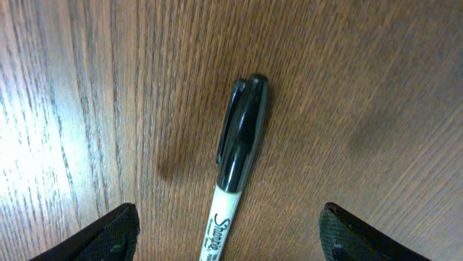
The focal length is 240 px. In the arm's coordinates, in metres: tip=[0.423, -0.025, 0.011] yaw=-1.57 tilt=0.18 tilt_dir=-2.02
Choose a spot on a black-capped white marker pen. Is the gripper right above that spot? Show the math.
Black-capped white marker pen: at (241, 130)
Spot straight below the gripper: (225, 193)
Offset right in the picture: about 0.007 m
Offset up in the picture: about 0.031 m
Picture right, in the arm's axes = (cos(yaw), sin(yaw)) = (cos(-1.57), sin(-1.57)) = (0.001, -1.000)
Picture up, in the arm's axes = (-sin(yaw), cos(yaw)) = (1.000, 0.001)
Move = offset right * picture right + offset up * picture up = 0.007 * (0.001, -1.000) + 0.031 * (1.000, 0.001) = (0.031, -0.007) m
Target = tip + move = (0.423, -0.025) + (0.031, -0.007) = (0.454, -0.032) m
Length of the move = sqrt(0.031^2 + (-0.007)^2) = 0.032 m
Lined up (within 0.02 m)? 0.032 >= 0.02, so no
